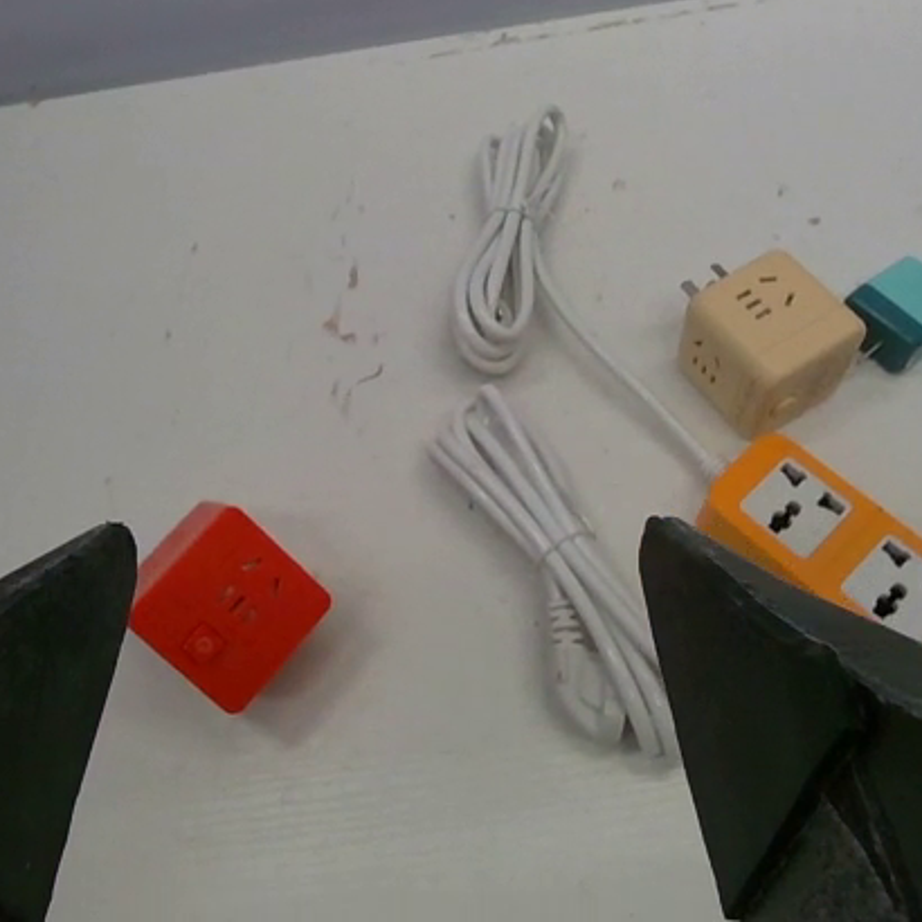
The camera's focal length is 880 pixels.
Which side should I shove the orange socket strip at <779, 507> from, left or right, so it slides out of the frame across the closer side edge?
left

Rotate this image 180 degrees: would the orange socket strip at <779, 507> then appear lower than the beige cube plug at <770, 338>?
no

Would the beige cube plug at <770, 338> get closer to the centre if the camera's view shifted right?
yes

